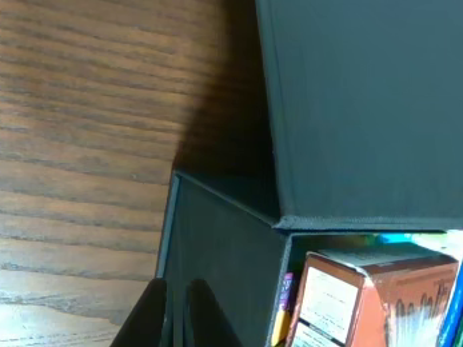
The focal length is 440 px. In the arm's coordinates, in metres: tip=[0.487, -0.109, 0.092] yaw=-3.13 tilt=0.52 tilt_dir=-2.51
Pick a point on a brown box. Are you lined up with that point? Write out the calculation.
Brown box: at (375, 288)
Going straight down, the gripper lands at: (74, 190)
Error right in the picture ≈ 0.078 m
Error up in the picture ≈ -0.019 m
Picture right, in the arm's axes = (cos(yaw), sin(yaw)) = (cos(-3.13), sin(-3.13)) = (-1.000, -0.012)
Picture up, in the arm's axes = (-sin(yaw), cos(yaw)) = (0.012, -1.000)
Move = error right × picture right + error up × picture up = 0.078 × (-1.000, -0.012) + (-0.019) × (0.012, -1.000) = (-0.078, 0.018) m
Goal = tip + move = (0.487, -0.109) + (-0.078, 0.018) = (0.409, -0.091) m
Distance to move = √((-0.078)² + 0.018²) = 0.080 m
Lined up (within 0.02 m)? 0.080 ≥ 0.02, so no
